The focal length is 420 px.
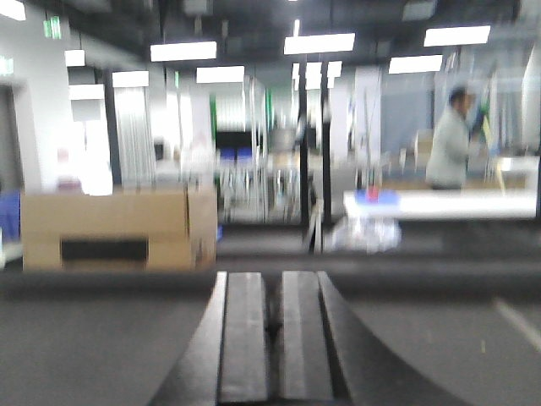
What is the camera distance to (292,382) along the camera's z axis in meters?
0.074

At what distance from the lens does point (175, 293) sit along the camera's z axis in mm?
1075

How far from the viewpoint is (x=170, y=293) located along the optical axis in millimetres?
1076

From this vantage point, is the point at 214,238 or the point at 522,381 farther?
the point at 214,238

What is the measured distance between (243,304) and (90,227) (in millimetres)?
1111

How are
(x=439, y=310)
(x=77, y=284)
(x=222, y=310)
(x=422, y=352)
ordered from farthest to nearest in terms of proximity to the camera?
1. (x=77, y=284)
2. (x=439, y=310)
3. (x=422, y=352)
4. (x=222, y=310)

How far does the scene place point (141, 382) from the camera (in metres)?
0.739

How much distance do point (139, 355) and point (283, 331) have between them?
83.1 cm

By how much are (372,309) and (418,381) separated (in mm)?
933

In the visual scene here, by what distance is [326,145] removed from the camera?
1.903 meters

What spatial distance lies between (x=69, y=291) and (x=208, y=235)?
386 mm

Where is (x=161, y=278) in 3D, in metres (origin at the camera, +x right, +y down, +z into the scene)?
(-0.276, 0.224, 1.065)

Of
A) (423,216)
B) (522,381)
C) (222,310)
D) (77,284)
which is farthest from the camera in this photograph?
(423,216)

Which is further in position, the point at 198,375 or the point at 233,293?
the point at 233,293

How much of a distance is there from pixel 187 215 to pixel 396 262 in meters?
0.607

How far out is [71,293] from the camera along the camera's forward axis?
1.114 metres

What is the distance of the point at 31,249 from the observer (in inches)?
44.47

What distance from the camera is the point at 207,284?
3.451 ft

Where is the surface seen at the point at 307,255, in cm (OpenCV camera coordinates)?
(11.0, 19.7, 125.7)

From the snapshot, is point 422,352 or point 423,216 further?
point 423,216

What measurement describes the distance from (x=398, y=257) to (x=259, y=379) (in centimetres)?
121.3

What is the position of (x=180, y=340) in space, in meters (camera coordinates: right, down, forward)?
(-0.184, 0.308, 0.865)

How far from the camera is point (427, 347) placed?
79.3cm
